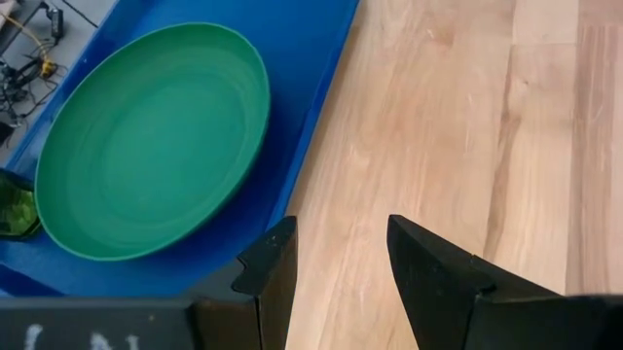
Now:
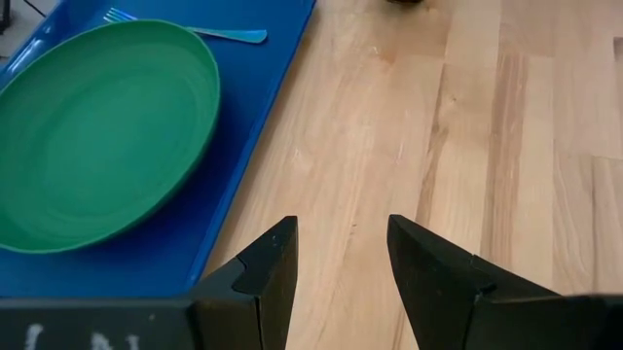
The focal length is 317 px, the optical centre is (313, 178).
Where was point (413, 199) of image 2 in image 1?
[484, 195]
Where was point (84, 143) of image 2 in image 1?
[141, 148]
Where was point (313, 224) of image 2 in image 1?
[374, 222]
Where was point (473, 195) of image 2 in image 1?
[555, 190]
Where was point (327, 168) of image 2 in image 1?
[386, 165]
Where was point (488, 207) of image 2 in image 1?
[574, 203]
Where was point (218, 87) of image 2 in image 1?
[269, 86]
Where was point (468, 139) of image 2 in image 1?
[546, 126]
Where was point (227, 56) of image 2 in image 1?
[272, 52]
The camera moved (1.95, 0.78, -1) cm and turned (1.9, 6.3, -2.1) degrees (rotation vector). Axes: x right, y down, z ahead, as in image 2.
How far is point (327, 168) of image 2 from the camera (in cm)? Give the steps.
In image 1: (386, 165)
Lens distortion: small
With the camera's turn undone = (386, 165) rotated by (-1.9, -6.3, 2.1) degrees = (350, 178)
Parallax in x = 350 - 327 = 23 px
Pixels from centre = 350 - 313 = 37 px
Depth = (focal length × move right - pixels from centre × move ahead) / parallax = (317 × 1.95 - 37 × (-1)) / 23 = (618.15 - (-37)) / 23 = 655.15 / 23 = 28.5 cm
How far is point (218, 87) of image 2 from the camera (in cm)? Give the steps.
In image 1: (269, 86)
Lens distortion: small
With the camera's turn undone = (269, 86) rotated by (-1.9, -6.3, 2.1) degrees = (237, 93)
Parallax in x = 237 - 218 = 19 px
Pixels from centre = 237 - 313 = -76 px
Depth = (focal length × move right - pixels from centre × move ahead) / parallax = (317 × 1.95 - (-76) × (-1)) / 19 = (618.15 - 76) / 19 = 542.15 / 19 = 28.5 cm
